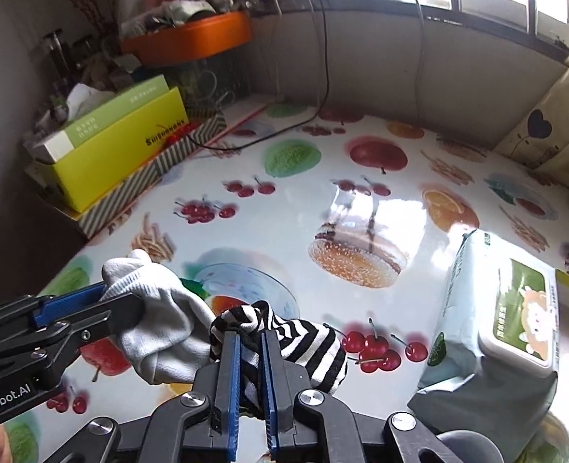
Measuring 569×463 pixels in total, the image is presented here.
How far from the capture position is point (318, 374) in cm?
11.5

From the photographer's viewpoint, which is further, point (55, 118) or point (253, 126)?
point (55, 118)

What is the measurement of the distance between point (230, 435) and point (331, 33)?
61.4cm

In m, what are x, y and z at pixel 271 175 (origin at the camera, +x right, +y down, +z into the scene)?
(-0.015, -0.073, 0.382)

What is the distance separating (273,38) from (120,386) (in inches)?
25.84

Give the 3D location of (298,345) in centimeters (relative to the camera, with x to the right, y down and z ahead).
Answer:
(0.7, 5.0, 12.3)

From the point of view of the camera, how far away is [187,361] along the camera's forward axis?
145 mm

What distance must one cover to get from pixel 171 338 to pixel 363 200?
257 mm

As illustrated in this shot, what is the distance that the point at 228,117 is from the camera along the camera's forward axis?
555 millimetres

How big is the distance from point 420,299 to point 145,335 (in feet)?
0.70

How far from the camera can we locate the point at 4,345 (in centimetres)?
7.6

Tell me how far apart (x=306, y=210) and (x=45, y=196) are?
1.513 ft

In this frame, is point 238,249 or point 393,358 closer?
point 393,358

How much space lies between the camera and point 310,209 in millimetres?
326

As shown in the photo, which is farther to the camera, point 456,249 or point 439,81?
point 439,81

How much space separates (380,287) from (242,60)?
1.956ft

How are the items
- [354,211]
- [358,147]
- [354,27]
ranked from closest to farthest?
[354,211] → [358,147] → [354,27]

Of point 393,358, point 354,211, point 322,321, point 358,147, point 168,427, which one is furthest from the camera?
point 358,147

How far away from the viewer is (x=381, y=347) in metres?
0.21

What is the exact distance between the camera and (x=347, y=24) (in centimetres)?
45.4

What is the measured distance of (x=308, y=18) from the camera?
0.48 m

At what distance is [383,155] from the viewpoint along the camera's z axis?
40.0cm

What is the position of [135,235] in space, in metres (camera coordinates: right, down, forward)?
(-0.178, 0.001, 0.325)
